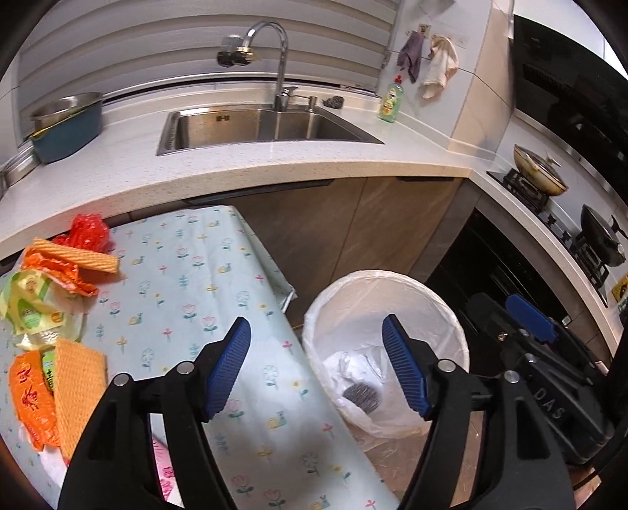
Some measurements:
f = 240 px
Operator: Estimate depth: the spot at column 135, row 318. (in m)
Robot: I'd estimate 0.221 metres.
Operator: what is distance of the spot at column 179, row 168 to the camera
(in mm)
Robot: 339 millimetres, roughly.
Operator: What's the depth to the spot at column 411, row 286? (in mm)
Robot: It's 368 millimetres away.
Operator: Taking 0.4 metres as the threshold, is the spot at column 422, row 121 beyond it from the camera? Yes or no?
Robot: Yes.
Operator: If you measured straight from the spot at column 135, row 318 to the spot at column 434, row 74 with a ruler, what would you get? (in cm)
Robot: 112.3 centimetres
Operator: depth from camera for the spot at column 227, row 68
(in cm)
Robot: Its depth is about 65.1 centimetres.
